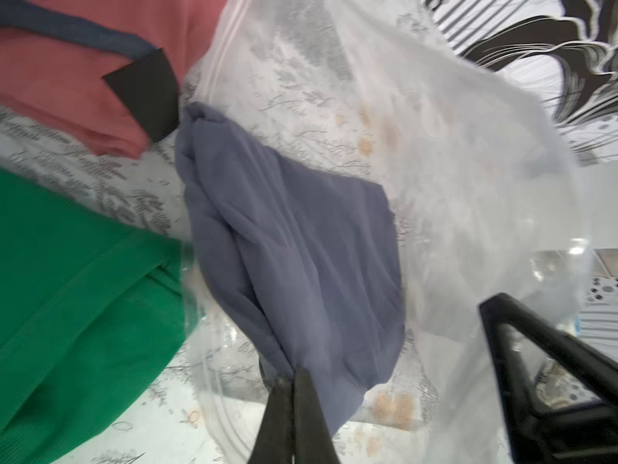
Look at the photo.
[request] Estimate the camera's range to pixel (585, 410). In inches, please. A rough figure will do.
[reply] Estimated at 6 in.
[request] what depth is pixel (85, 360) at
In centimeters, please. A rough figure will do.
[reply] I'd say 13 cm.
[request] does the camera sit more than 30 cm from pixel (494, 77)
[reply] yes
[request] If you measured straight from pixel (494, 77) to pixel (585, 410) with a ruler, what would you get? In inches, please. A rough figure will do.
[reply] Approximately 20 in.
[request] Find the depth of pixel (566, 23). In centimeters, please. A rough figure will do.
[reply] 42 cm, roughly.
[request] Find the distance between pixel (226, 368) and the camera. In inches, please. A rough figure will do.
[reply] I'd estimate 8 in.
